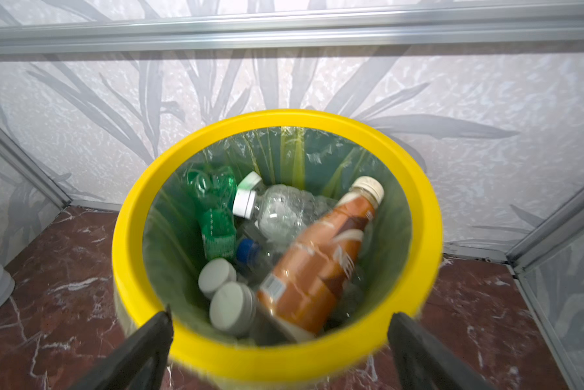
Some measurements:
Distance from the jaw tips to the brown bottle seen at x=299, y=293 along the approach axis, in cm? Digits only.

5.8

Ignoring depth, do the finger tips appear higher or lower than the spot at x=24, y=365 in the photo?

Higher

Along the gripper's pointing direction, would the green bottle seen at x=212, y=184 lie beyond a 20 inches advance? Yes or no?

No

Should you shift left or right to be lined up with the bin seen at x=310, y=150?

right

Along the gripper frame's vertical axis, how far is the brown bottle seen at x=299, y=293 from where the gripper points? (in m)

down by 0.051

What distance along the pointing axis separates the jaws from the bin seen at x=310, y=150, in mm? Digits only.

237

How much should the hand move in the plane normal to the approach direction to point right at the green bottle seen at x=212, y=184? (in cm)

left by 7.5 / down by 2.1

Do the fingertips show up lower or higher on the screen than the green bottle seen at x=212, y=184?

Lower

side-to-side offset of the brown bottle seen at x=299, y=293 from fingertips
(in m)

right by 0.019

